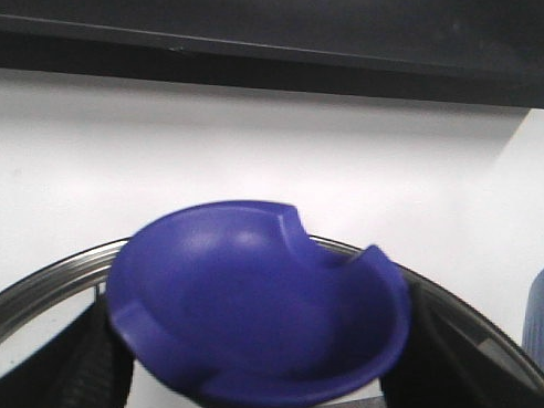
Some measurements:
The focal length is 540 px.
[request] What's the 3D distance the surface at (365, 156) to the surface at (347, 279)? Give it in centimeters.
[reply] 27.4 cm.
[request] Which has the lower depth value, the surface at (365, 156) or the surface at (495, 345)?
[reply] The surface at (495, 345).
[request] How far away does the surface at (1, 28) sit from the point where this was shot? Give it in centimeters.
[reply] 19.9 cm.
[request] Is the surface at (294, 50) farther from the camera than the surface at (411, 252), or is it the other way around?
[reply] The surface at (411, 252).
